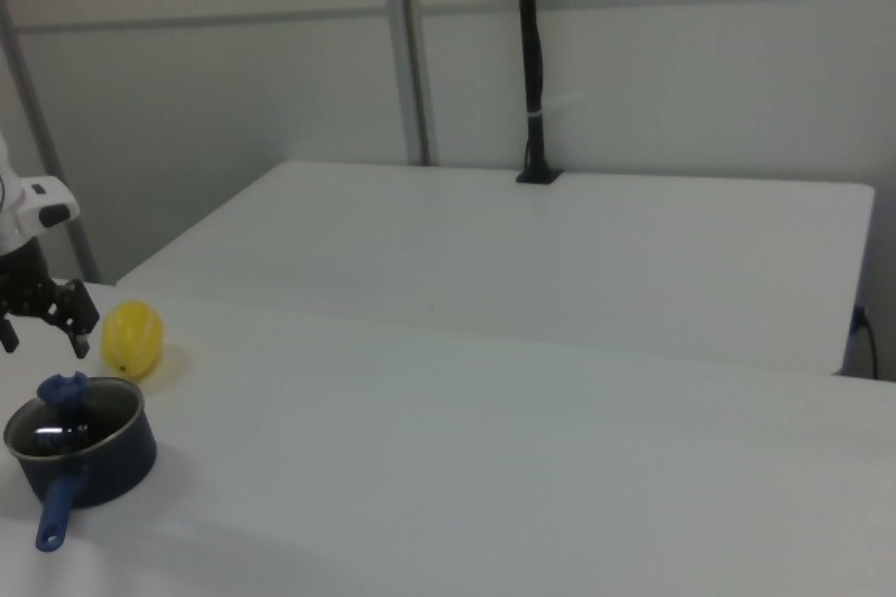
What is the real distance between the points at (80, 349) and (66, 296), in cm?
8.9
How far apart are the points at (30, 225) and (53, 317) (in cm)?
12.1
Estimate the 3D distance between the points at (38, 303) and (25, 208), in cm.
12.5
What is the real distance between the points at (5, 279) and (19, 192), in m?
0.096
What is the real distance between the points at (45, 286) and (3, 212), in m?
0.111
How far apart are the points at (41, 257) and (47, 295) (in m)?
0.042
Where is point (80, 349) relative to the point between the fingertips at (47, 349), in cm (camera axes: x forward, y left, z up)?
-2.1, -4.6, -0.1
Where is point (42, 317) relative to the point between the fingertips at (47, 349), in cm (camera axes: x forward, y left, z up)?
-6.5, -1.9, 3.5
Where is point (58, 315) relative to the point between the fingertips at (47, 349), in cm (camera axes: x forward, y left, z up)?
-5.8, -3.4, 3.7
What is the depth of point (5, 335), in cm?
111.7
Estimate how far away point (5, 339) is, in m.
1.117
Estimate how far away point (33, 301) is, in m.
1.056
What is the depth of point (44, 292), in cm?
104.7
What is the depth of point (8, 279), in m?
1.009
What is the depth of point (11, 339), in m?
1.130
